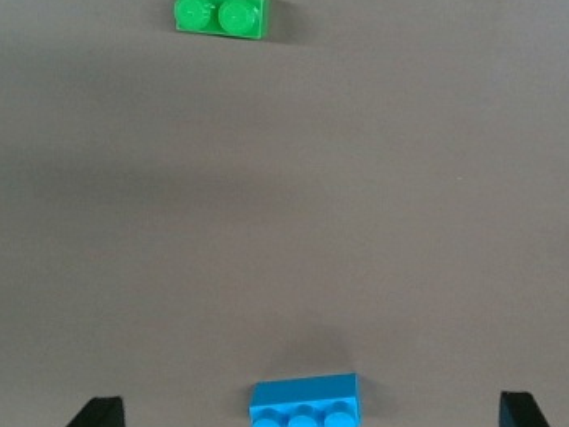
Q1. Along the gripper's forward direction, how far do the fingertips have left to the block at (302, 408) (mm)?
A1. 373

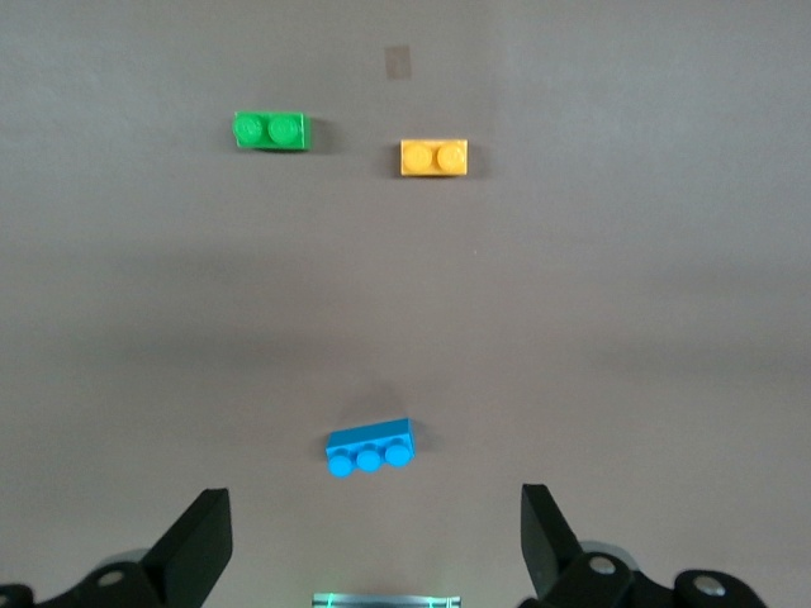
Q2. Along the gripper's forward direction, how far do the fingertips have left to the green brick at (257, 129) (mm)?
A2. 296

